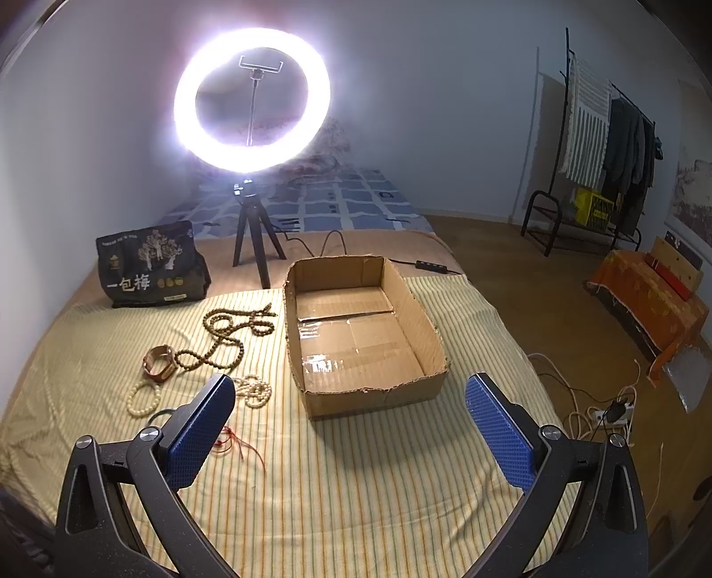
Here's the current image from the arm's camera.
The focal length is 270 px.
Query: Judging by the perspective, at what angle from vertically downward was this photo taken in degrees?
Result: About 56 degrees
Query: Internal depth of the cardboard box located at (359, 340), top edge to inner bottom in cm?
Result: About 5.7 cm
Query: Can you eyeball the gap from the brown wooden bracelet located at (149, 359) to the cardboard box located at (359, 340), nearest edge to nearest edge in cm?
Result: About 16.7 cm
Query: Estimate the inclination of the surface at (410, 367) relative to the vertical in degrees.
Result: About 88 degrees
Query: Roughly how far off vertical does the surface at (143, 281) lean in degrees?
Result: About 27 degrees
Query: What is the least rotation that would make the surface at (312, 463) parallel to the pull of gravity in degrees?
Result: About 90 degrees
